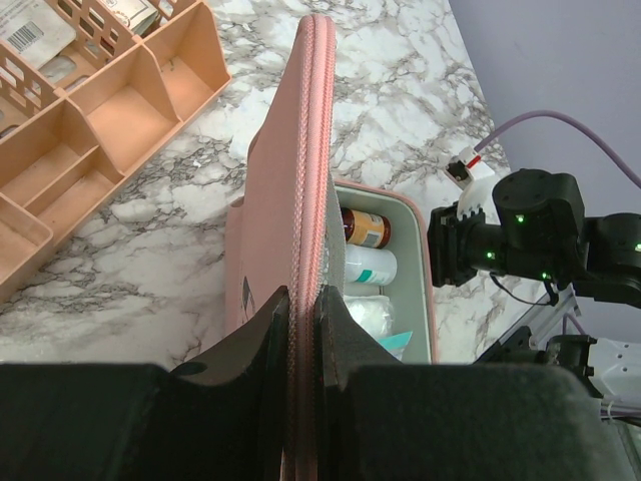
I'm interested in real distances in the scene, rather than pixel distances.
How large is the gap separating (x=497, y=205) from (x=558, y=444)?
389 mm

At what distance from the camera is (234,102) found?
1.511 feet

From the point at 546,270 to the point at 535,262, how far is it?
13mm

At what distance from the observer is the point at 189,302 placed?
0.388 meters

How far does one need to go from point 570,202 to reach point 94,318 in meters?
0.433

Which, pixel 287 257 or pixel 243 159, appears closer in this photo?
pixel 287 257

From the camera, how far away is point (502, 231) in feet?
1.453

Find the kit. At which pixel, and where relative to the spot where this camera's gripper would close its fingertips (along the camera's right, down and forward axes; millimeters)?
[275,200], offset (-13, -37, 15)

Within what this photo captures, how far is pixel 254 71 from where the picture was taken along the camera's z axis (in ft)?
1.592

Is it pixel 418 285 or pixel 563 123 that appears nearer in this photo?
pixel 418 285

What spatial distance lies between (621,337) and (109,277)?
92.9cm

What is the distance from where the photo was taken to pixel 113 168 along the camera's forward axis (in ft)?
1.080

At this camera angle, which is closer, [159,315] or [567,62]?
[159,315]

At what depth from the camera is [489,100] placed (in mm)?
829

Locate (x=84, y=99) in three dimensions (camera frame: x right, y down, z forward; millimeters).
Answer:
(-190, -116, 307)

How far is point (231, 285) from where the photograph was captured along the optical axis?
15.49 inches

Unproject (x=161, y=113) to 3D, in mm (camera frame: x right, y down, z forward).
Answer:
(-157, -128, 378)

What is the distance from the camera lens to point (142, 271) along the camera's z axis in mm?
369
